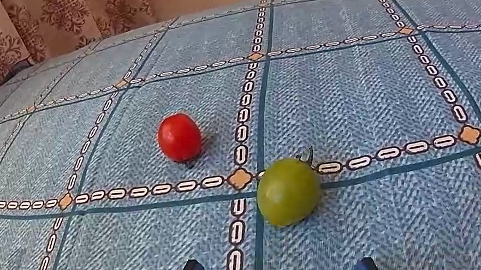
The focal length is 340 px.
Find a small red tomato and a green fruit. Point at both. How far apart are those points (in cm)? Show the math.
Small red tomato: pixel (178, 131), depth ≈ 17.8 cm
Green fruit: pixel (290, 183), depth ≈ 14.3 cm
Gap in the image plane ≈ 6.6 cm
Depth gap = 17.8 - 14.3 = 3.5 cm
Straight-line distance = √(gap in the image plane² + depth gap²) = √(6.6² + 3.5²) = 7.5 cm
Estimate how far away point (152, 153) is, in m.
0.203
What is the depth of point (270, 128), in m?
0.195
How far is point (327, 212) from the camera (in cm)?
15.5
